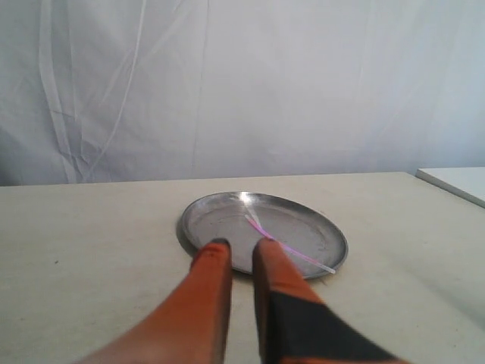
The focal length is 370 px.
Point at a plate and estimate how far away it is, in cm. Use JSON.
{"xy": [217, 215], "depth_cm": 61.5}
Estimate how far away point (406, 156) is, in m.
1.163
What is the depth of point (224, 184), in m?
0.756
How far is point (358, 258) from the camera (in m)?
0.566
